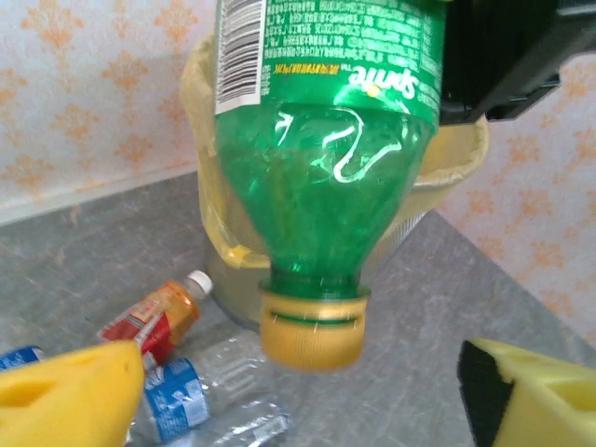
line length the upturned bottle at (x=326, y=187) to the table at (x=438, y=297)	52.2 cm
d(the surface at (x=134, y=119), the surface at (x=170, y=351))	33.6 cm
the upturned bottle at (x=326, y=187) depth (from camera)	9.4 cm
the bin at (x=207, y=177) camera depth	30.7 cm
